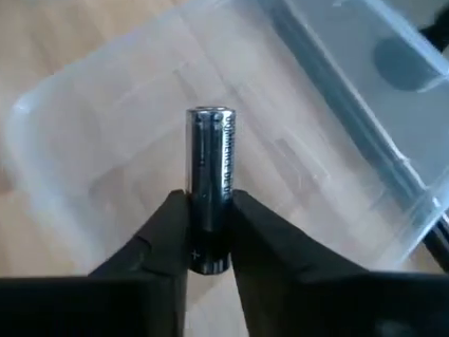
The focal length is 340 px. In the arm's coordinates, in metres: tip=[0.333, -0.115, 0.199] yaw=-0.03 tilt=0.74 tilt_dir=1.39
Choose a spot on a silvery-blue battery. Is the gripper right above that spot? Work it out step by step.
Silvery-blue battery: at (210, 120)
Spot straight below the gripper: (210, 207)
Offset right in the picture ≈ -0.005 m
Offset up in the picture ≈ 0.019 m
Picture right, in the arm's axes = (cos(yaw), sin(yaw)) = (cos(-0.03), sin(-0.03)) = (1.000, -0.030)
Picture up, in the arm's axes = (-sin(yaw), cos(yaw)) = (0.030, 1.000)
Move = offset right · picture right + offset up · picture up = -0.005 · (1.000, -0.030) + 0.019 · (0.030, 1.000) = (-0.004, 0.019) m
Target = tip + move = (0.333, -0.115) + (-0.004, 0.019) = (0.329, -0.096) m
Length of the move = √((-0.004)² + 0.019²) = 0.019 m
Lined up (within 0.02 m)? 0.019 < 0.02, so yes
